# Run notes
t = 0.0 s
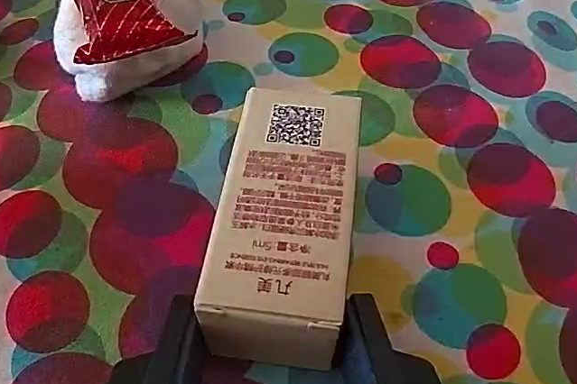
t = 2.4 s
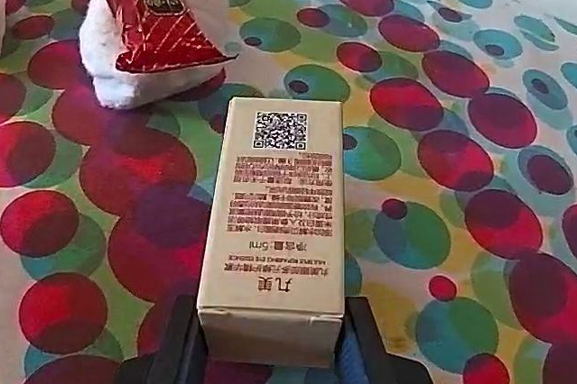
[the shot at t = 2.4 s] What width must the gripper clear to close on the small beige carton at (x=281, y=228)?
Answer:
2.9 cm
